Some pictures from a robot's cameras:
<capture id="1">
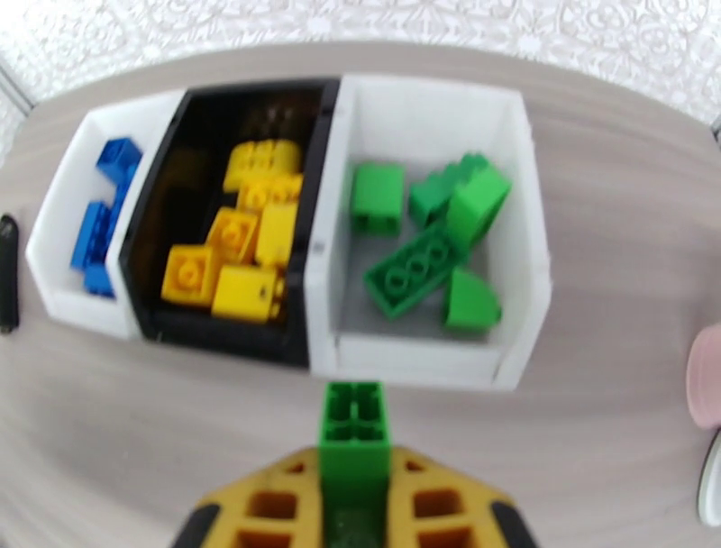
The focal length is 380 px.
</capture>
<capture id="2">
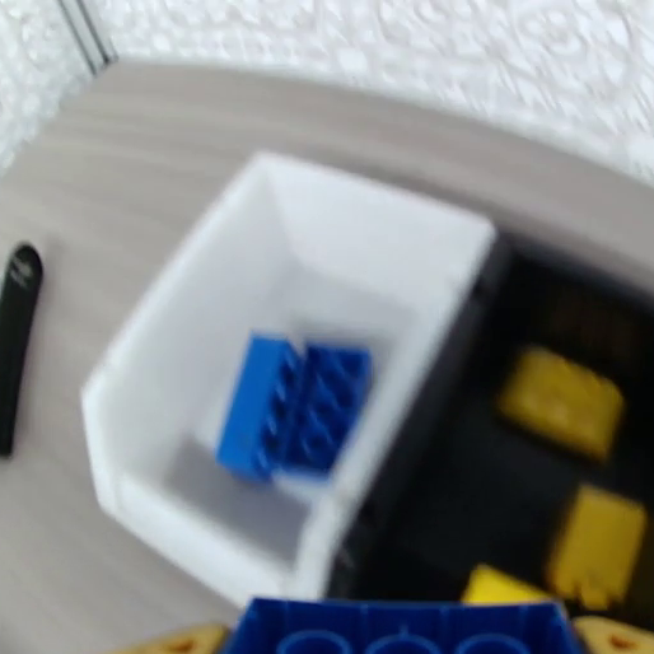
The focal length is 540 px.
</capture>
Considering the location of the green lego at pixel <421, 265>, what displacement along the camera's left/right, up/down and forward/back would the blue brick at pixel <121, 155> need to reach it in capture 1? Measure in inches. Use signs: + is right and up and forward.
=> [9.8, -3.9, -1.3]
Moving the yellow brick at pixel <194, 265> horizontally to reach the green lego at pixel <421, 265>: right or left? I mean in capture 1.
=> right
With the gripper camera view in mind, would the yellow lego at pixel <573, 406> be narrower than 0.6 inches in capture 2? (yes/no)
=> No
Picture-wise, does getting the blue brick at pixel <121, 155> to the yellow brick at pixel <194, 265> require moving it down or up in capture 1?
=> down
